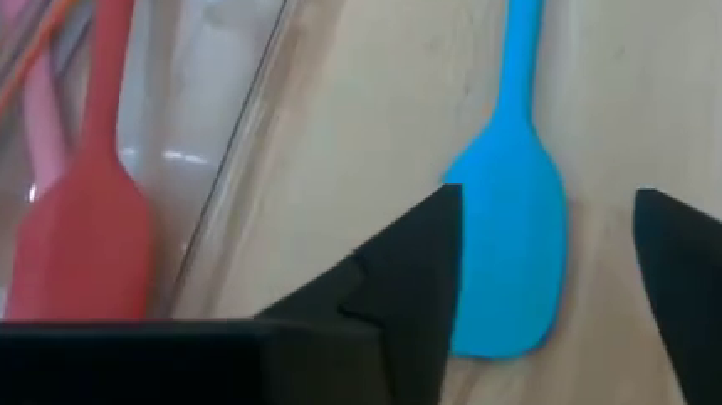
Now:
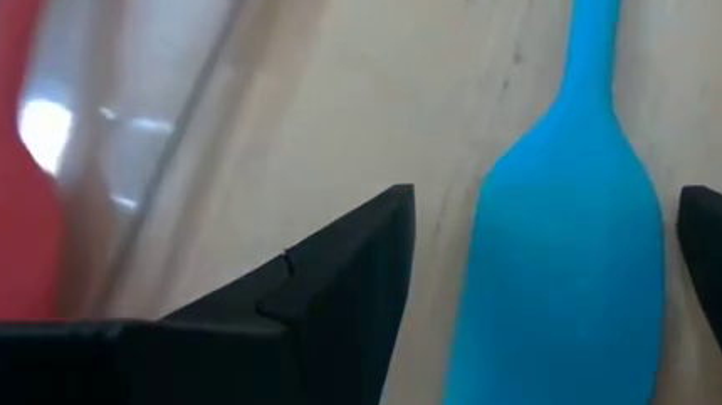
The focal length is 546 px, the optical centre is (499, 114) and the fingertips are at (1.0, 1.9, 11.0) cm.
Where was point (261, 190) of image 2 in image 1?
[290, 194]
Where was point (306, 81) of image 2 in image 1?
[316, 112]
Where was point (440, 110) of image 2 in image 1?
[414, 130]
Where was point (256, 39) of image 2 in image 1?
[277, 82]
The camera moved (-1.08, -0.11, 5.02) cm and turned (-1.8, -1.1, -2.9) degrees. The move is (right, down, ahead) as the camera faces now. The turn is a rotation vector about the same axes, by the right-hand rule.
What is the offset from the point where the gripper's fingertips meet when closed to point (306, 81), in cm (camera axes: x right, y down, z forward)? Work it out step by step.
In image 1: (316, 112)
Lens distortion: small
Without the rotation = (316, 112) rotated by (1.8, 1.1, 2.9) degrees = (328, 86)
Disparity in x = 328 - 306 = 22 px
Pixels from centre = 328 - 499 = -171 px
Depth = (focal length · move right - pixels from centre · move ahead) / disparity = (546 · (-1.08) - (-171) · 5.02) / 22 = (-589.68 - (-858.42)) / 22 = 268.74 / 22 = 12.2 cm
Right of the camera = (x - centre x) · depth / focal length = (306 - 499) · 12.2 / 546 = -4.3 cm
Down from the camera = (y - centre y) · depth / focal length = (81 - 114) · 12.2 / 546 = -0.7 cm
Offset = (right, down, depth) - fingertips = (-4.3, -0.7, 12.2) - (1.0, 1.9, 11.0) = (-5.3, -2.6, 1.2) cm
Between the fingers? no
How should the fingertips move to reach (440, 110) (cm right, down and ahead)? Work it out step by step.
In image 1: (414, 130)
Lens distortion: small, but the parallax is too slight for a reliable depth
Depth ≈ 12.2 cm
Right of the camera = (x - centre x) · depth / focal length = (440 - 499) · 12.2 / 546 = -1.3 cm
Down from the camera = (y - centre y) · depth / focal length = (110 - 114) · 12.2 / 546 = -0.1 cm
Offset = (right, down, depth) - fingertips = (-1.3, -0.1, 12.2) - (1.0, 1.9, 11.0) = (-2.3, -2.0, 1.2) cm
Between the fingers? no
